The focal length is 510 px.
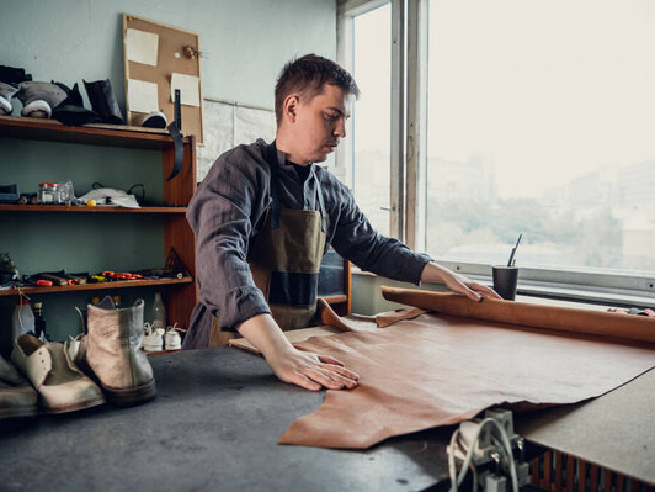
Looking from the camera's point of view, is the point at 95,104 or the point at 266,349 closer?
the point at 266,349

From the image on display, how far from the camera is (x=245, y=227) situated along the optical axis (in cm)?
130

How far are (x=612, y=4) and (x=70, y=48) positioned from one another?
266 centimetres

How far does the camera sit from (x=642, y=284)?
2.19 metres

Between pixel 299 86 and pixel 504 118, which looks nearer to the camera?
pixel 299 86

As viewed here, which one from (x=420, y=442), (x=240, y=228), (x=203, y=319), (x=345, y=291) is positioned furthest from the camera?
(x=345, y=291)

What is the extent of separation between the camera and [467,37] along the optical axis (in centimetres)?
293

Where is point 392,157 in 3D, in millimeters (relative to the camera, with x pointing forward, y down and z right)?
(3218, -564, 411)

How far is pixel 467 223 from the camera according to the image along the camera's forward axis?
2940mm

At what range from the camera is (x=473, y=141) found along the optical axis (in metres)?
2.90

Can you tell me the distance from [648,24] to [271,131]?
214 centimetres

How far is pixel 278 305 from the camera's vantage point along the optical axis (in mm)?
1597

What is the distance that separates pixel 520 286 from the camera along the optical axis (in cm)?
253

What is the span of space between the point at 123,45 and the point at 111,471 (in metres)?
2.71

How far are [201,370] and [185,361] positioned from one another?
78mm

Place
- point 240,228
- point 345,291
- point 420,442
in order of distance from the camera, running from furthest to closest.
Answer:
point 345,291, point 240,228, point 420,442

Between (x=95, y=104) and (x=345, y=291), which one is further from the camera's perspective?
(x=345, y=291)

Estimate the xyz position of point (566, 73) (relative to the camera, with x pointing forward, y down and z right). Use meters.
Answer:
(2.46, -0.84, 1.16)

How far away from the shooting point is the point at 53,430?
0.71 m

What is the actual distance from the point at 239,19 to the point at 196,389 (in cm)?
291

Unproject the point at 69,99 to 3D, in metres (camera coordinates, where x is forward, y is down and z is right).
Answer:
(2.33, -0.68, -1.19)

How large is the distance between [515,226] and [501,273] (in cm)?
117

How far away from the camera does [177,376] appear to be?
0.98m
